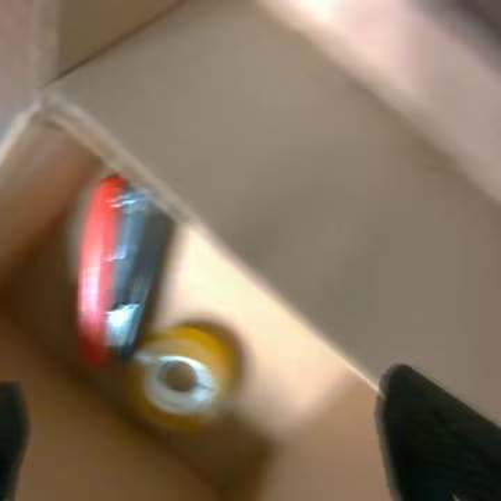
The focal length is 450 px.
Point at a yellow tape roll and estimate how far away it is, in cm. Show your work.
Pixel: (184, 363)
Opposite edges: (165, 428), (198, 327)
Span in pixels = sqrt((198 - 165)**2 + (428 - 327)**2) = 106 px
Physical span ~ 6.6 cm
Distance = focal length * physical span / span in pixels = 450 * 6.6 / 106 = 28.0 cm
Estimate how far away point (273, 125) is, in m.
0.202
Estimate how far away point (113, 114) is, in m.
0.166
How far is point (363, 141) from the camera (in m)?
0.223
